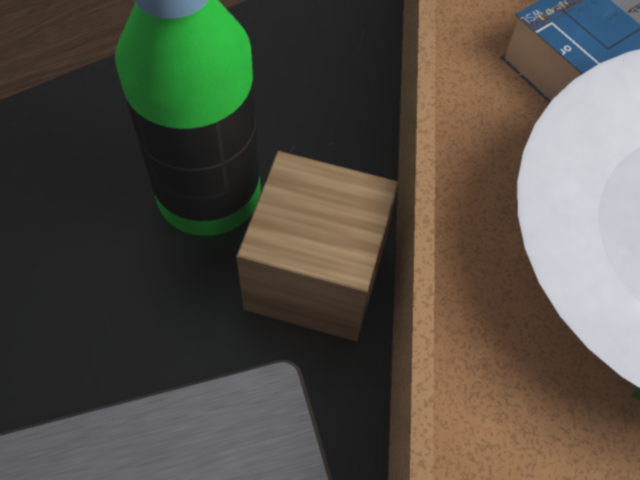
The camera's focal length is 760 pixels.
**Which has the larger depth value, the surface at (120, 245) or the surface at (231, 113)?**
The surface at (120, 245)

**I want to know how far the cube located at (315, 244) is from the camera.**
33.1 cm

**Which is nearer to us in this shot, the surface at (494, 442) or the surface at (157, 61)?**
The surface at (157, 61)

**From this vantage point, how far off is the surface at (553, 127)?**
36.9 cm

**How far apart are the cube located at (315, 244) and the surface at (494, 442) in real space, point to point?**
12.3 cm

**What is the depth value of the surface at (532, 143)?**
36.3 cm

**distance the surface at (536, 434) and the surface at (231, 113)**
20.1 cm

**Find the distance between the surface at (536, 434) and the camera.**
35.0 cm

